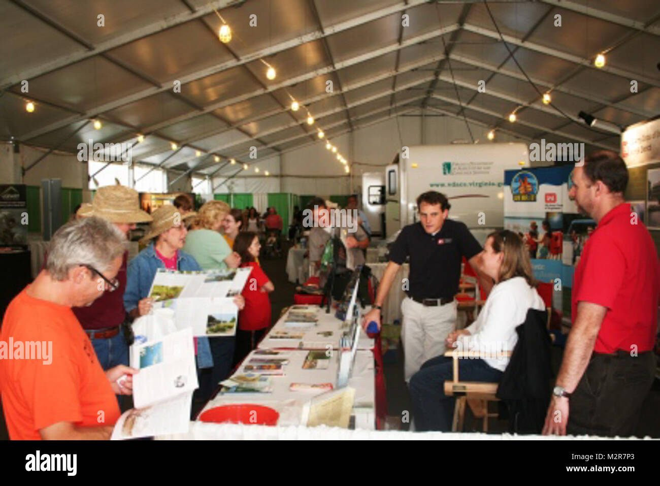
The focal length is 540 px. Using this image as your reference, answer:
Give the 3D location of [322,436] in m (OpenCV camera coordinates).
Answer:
(-0.02, 0.52, 1.46)

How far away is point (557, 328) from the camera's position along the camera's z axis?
5824 mm

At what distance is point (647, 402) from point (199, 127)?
44.1 feet

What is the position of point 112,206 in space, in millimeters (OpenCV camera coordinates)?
(-1128, -187, 2807)

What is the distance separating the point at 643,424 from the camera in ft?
12.1

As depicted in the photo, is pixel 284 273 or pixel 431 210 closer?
pixel 431 210

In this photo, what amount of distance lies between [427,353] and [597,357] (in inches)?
69.4

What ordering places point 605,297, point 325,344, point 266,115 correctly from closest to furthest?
point 605,297, point 325,344, point 266,115

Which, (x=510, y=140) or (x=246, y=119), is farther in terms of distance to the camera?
(x=510, y=140)

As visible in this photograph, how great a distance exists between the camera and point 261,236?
17.1 meters

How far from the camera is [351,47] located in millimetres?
11859

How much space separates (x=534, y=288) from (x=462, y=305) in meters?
2.46

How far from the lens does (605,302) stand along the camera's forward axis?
74.7 inches

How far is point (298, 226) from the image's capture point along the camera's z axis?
14.6 meters

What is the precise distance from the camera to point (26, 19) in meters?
6.74

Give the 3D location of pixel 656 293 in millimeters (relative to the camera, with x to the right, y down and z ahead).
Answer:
(1248, 192, 2062)

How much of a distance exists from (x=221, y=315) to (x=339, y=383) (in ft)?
2.50

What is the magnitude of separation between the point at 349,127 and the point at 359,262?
18462 millimetres

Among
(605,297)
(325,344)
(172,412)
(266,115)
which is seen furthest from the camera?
(266,115)

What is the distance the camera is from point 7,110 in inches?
377

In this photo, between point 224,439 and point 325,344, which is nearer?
point 224,439

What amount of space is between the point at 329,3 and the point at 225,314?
780cm

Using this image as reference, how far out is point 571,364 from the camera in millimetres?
1961
